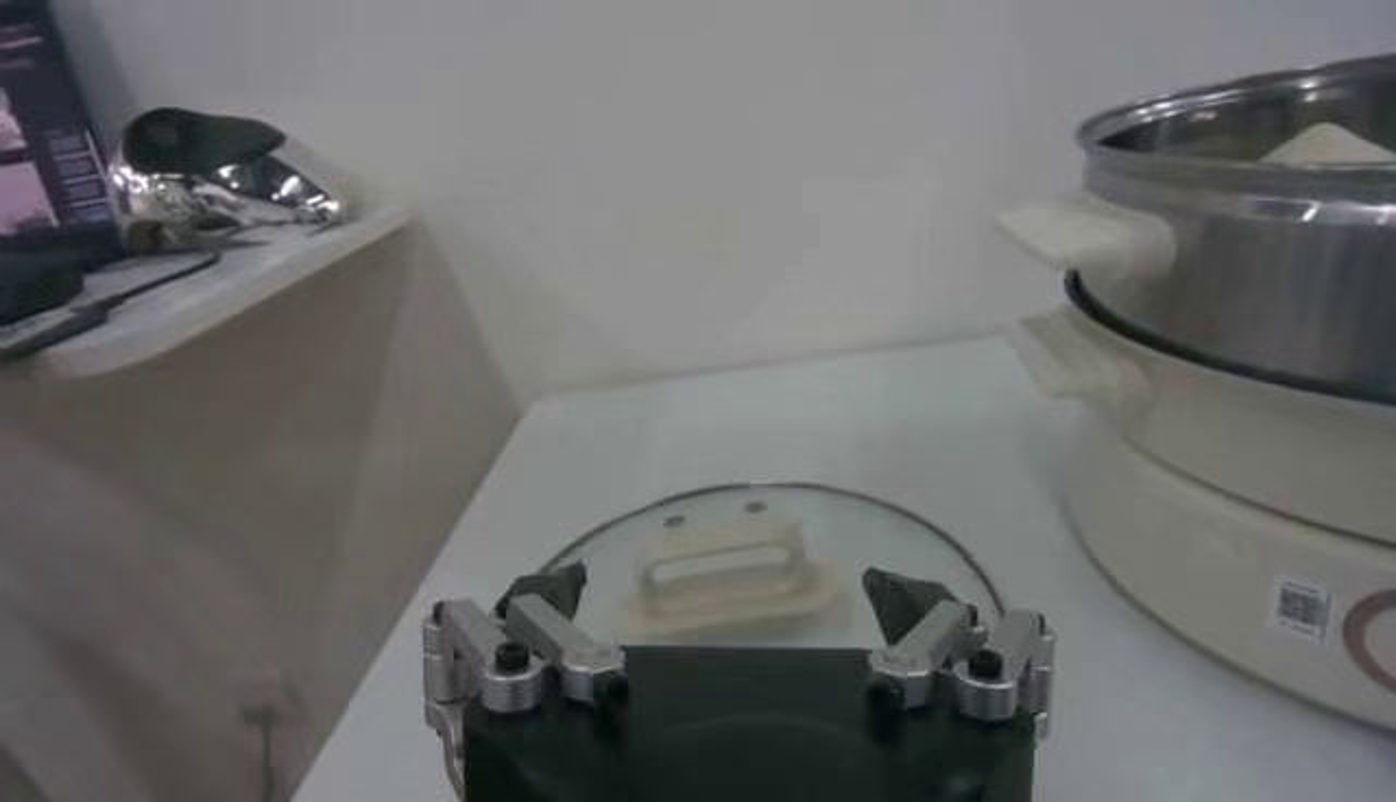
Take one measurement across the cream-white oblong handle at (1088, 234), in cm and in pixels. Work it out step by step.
Physical size ≈ 7.8 cm
Edge pixels: (1000, 215), (1175, 253)
Apparent size = √((1175 − 1000)² + (253 − 215)²) = 179 px
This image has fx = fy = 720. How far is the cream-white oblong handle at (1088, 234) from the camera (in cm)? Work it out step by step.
Depth = focal length × physical size ÷ apparent size = 720 × 7.8 ÷ 179 = 31.4 cm
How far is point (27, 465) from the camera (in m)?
0.850
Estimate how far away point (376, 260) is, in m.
0.700
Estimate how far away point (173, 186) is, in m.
0.597
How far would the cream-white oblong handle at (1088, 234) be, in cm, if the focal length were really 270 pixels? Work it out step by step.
Depth = focal length × physical size ÷ apparent size = 270 × 7.8 ÷ 179 = 11.8 cm
